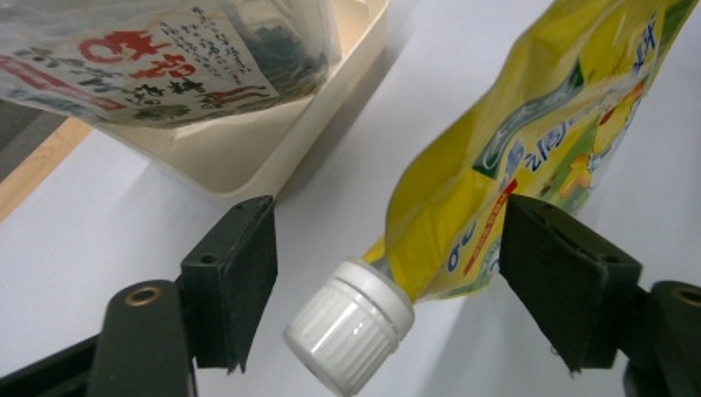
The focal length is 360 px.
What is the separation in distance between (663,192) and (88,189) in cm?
44.8

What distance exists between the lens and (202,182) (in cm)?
29.2

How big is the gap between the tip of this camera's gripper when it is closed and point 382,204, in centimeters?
15.4

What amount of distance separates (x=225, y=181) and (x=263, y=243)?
0.215 m

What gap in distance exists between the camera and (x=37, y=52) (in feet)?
0.429

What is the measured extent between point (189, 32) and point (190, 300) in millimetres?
115

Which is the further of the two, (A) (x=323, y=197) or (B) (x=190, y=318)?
(A) (x=323, y=197)

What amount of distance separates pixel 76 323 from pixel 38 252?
79 mm

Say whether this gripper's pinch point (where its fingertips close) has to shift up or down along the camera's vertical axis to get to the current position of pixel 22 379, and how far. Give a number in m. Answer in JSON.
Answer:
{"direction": "down", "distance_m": 0.022}

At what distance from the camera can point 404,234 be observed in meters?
0.090

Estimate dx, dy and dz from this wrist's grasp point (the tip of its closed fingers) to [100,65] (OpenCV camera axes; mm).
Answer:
(-114, -61, 34)

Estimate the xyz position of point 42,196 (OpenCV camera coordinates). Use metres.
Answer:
(-0.272, -0.001, 0.315)

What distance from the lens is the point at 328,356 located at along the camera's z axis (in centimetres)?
8.3

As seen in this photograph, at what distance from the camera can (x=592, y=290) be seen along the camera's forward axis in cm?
6.6

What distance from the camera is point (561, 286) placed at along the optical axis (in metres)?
0.075

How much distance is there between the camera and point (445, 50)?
0.324 meters

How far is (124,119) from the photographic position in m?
0.219

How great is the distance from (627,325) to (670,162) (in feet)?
0.849

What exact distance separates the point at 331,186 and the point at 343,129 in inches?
2.09

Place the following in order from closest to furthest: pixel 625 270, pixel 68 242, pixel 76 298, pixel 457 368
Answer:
pixel 625 270 < pixel 457 368 < pixel 76 298 < pixel 68 242

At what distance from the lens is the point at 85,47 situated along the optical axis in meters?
0.132

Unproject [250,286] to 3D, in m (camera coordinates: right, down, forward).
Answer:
(-0.022, 0.020, 0.081)

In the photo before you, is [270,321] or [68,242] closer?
[270,321]

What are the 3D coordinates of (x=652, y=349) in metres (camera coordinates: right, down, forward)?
(0.050, 0.025, 0.058)

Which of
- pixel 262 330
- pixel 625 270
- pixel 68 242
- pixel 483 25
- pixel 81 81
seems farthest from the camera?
pixel 483 25

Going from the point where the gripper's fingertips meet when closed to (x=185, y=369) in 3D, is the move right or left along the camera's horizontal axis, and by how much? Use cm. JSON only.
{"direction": "left", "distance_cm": 3.3}
